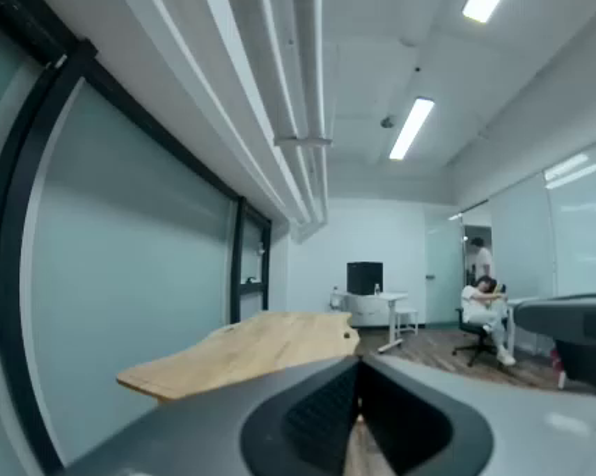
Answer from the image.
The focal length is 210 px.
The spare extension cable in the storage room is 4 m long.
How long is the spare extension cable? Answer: 4 m
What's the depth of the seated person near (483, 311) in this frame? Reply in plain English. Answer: The depth of the seated person near (483, 311) is 1.72 meters.
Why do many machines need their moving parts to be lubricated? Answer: Lubrication reduces friction and wear between parts that rub together.
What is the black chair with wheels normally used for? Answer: It is normally used for sitting on, and its wheels let it roll around.
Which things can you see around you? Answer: I can see a wooden tabletop, a white desk, a white stool, a black box-shaped object, frosted glass panels, ceiling lights and people.
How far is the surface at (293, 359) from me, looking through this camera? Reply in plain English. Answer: The estimated depth of the surface at (293, 359) from the camera is 0.74 meters.
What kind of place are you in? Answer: An indoor office-like room
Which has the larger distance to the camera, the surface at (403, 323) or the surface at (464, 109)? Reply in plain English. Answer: Of the pair the surface at (403, 323) and the surface at (464, 109), the one farther out is the surface at (403, 323).
